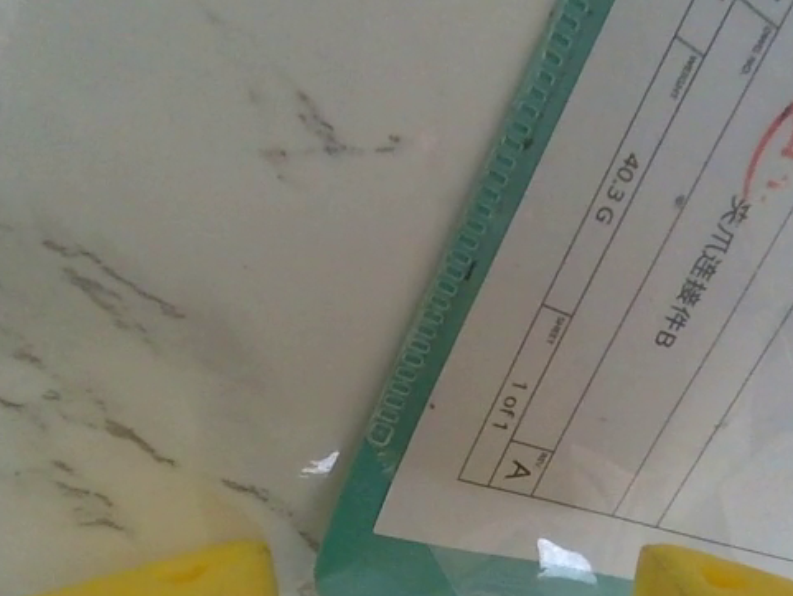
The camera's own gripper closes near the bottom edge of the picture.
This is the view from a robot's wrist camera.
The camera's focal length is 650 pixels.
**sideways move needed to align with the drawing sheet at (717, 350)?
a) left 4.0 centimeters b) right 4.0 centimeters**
b

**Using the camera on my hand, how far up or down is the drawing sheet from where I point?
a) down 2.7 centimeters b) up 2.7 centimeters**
b

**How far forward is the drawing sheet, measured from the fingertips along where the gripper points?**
2.1 centimeters

